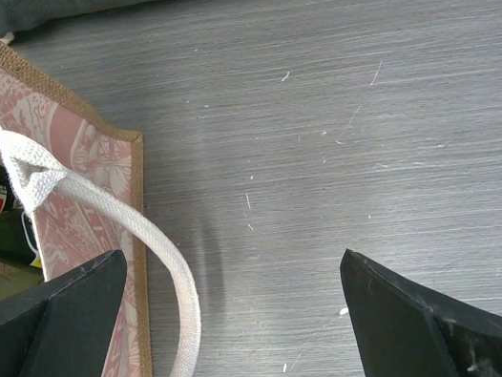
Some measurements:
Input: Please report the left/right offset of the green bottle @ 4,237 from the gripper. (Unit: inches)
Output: left: 6.0 inches
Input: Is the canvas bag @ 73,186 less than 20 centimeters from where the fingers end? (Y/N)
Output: Y
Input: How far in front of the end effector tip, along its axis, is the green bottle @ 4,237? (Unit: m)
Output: about 0.065 meters
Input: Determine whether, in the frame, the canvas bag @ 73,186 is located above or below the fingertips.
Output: above
